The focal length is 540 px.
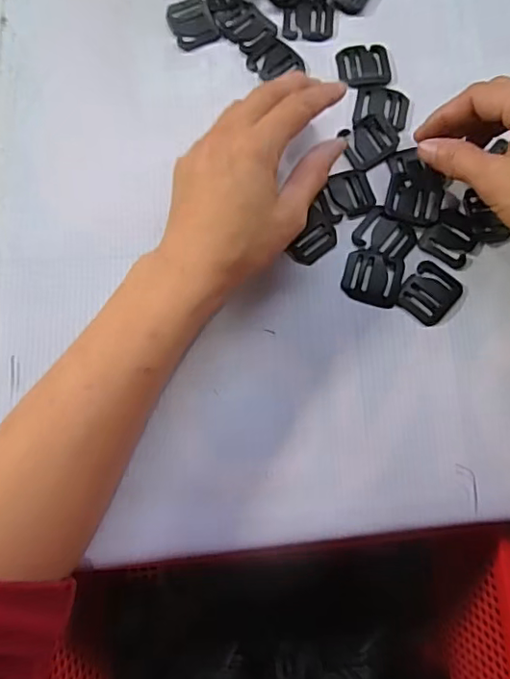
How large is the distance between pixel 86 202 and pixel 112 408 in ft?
0.528

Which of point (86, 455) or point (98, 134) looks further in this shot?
point (98, 134)

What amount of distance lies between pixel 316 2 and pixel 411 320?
234mm

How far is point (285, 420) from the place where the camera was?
0.312 m

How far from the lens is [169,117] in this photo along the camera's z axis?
363mm

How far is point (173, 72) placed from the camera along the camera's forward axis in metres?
0.368

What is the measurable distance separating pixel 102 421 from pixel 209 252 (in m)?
0.099

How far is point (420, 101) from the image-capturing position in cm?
35.8

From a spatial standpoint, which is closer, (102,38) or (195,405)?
(195,405)

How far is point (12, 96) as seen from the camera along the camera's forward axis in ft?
1.200

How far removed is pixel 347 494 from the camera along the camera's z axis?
0.302m

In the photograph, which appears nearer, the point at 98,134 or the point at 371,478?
the point at 371,478

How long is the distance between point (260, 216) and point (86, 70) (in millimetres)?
192

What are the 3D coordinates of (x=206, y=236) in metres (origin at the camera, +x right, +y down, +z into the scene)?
(-0.025, -0.053, 0.275)

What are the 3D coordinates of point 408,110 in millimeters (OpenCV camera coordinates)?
(102, -152, 355)

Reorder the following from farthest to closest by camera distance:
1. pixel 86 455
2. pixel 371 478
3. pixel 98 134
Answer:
pixel 98 134, pixel 371 478, pixel 86 455

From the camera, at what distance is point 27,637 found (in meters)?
0.244

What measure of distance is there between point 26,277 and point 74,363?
10.6 cm

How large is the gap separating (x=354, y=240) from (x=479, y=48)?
0.173 meters

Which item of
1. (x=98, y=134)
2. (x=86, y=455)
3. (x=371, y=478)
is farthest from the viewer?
(x=98, y=134)

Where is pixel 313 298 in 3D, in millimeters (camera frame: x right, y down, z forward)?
(36, -25, 329)

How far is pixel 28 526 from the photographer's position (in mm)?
243

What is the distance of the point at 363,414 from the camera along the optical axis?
1.024 ft
